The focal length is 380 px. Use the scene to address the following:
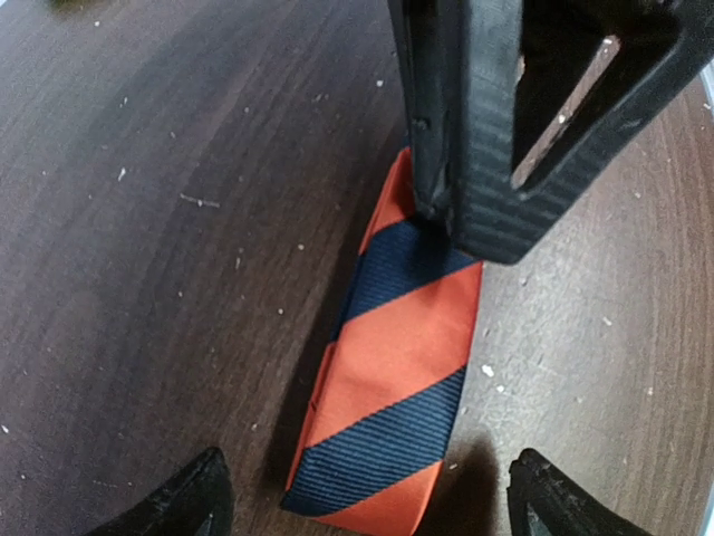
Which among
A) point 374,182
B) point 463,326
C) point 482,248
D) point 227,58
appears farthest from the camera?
point 227,58

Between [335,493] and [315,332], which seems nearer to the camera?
[335,493]

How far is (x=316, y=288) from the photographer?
12.0 centimetres

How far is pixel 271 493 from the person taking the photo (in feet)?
0.328

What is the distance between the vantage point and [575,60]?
0.257ft

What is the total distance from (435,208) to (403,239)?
1.2 centimetres

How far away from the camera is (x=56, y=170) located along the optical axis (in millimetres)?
134

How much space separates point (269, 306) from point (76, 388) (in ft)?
0.271

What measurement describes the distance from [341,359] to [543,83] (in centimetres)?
9.0

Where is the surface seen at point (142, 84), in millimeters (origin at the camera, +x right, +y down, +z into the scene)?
(-113, -98, 149)

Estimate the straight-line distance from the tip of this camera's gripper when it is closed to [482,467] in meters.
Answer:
0.037

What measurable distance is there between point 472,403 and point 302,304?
62 millimetres

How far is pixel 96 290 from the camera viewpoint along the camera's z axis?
117 mm

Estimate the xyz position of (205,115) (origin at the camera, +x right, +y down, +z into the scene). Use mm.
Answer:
(-69, -70, 141)

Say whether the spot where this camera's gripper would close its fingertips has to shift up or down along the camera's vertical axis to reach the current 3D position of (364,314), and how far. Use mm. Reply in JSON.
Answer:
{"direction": "up", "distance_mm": 44}

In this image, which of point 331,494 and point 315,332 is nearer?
point 331,494

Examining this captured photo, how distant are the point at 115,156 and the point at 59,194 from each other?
33 mm

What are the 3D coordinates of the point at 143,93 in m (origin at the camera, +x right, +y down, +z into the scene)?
(-0.109, -0.091, 0.147)

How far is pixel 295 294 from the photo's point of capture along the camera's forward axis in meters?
0.119

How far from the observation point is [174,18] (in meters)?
0.166

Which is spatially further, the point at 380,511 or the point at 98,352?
the point at 98,352

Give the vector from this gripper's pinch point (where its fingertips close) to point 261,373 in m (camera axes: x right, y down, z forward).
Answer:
(-0.034, -0.024, 0.018)

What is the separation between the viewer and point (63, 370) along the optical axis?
107 millimetres

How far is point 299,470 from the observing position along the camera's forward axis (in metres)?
0.081

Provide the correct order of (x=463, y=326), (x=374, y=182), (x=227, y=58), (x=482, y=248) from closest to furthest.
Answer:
(x=482, y=248)
(x=463, y=326)
(x=374, y=182)
(x=227, y=58)

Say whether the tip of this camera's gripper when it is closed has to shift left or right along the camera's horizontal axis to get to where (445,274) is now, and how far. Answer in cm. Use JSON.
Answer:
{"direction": "right", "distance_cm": 2.0}

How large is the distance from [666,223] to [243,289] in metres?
0.179
